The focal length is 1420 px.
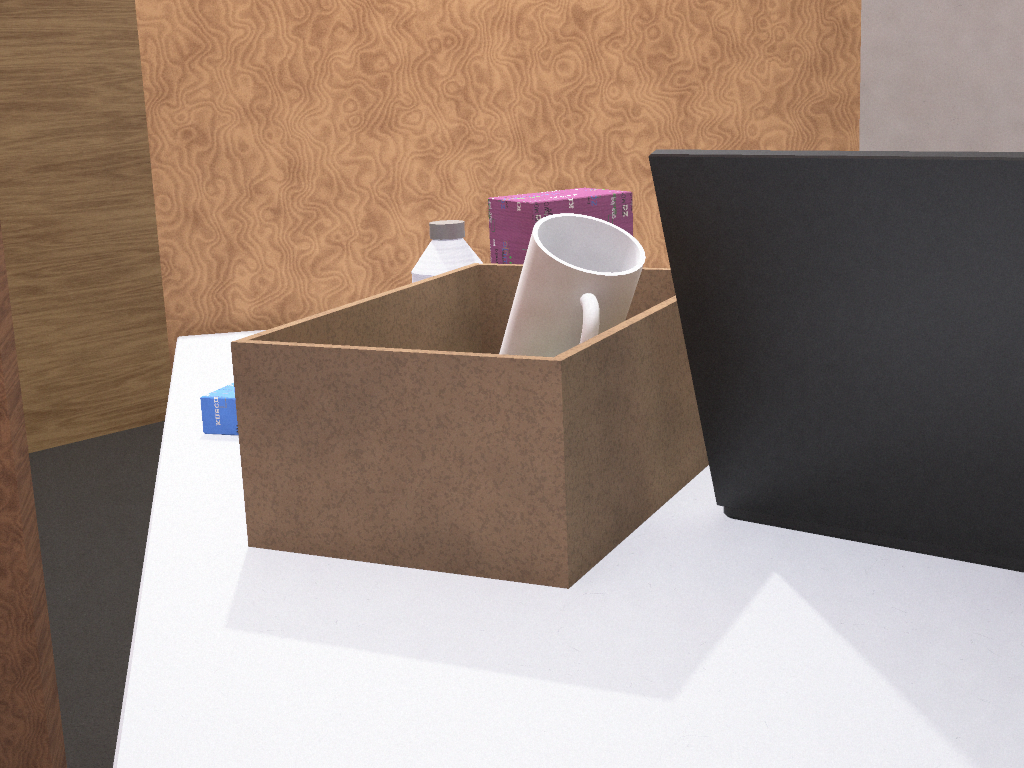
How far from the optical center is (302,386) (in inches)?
30.45

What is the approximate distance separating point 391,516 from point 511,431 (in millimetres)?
91

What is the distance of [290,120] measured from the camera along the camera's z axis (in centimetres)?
145.6

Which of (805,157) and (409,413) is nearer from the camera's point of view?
(805,157)

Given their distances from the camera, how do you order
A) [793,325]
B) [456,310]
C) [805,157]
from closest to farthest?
[805,157]
[793,325]
[456,310]

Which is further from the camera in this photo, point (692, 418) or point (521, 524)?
point (692, 418)

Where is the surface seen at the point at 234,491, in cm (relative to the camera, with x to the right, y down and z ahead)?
(-18.0, 7.0, 92.2)

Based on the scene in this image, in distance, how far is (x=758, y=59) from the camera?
1540 mm

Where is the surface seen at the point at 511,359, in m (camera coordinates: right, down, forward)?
(0.000, -0.012, 0.714)

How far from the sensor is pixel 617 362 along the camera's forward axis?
0.77 meters

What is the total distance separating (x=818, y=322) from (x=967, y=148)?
363.1cm

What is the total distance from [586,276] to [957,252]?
261mm

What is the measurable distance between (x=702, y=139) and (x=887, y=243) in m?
0.89

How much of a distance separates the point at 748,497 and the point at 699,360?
0.09 metres

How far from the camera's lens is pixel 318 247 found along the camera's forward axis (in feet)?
4.88

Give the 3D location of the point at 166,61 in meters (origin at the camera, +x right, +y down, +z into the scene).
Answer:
(-0.346, -0.323, 1.419)

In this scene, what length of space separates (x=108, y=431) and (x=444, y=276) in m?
3.98

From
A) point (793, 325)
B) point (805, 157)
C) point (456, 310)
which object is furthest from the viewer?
point (456, 310)

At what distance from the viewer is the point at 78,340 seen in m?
4.62

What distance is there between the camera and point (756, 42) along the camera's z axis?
153.6 centimetres

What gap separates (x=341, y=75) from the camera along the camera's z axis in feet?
4.78

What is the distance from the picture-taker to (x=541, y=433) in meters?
0.72
